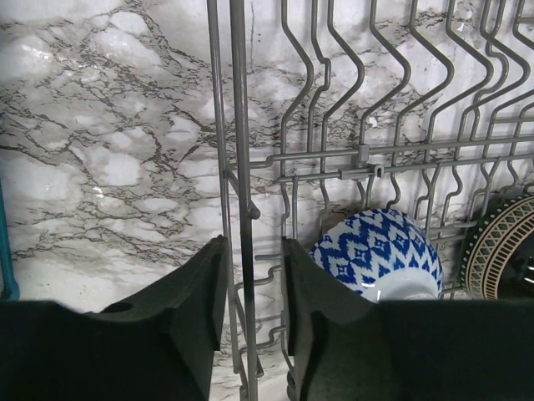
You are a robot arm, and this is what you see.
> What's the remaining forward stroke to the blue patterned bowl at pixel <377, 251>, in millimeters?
33 millimeters or so.
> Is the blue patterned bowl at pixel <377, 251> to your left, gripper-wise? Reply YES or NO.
NO
